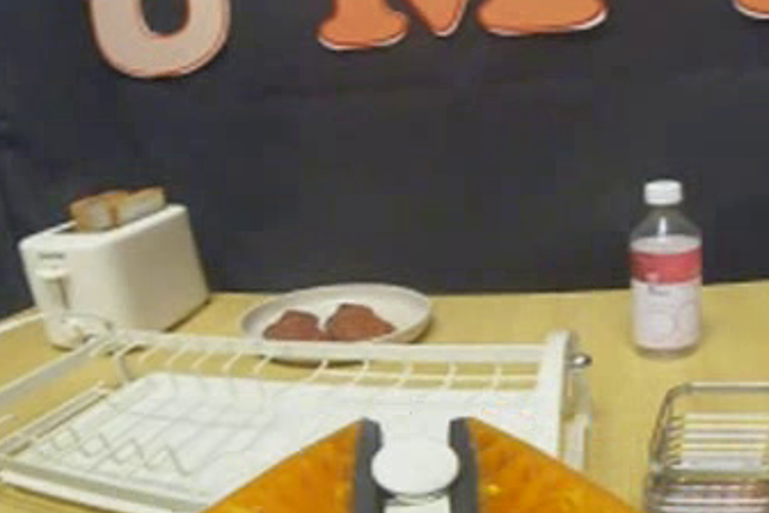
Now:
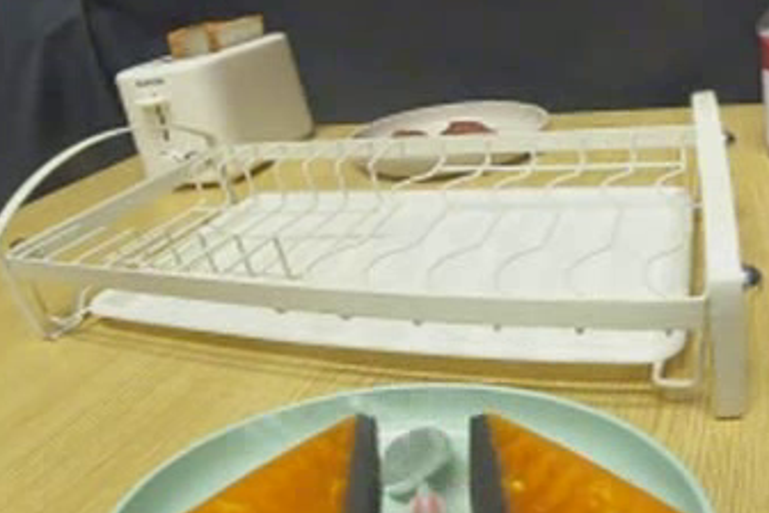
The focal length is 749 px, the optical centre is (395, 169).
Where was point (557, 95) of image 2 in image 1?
[441, 278]
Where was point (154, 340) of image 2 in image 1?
out of view
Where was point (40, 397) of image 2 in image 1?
out of view
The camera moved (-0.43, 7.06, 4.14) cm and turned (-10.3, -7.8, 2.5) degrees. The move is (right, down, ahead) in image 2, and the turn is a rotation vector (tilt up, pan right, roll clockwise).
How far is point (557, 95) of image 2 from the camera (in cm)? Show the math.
Match in image 1: (441, 278)
Lens distortion: too large to triangulate
Depth ≈ 86.4 cm
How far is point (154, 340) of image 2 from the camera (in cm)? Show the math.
Match in image 1: out of view, so can't triangulate
Depth ≈ 45.9 cm
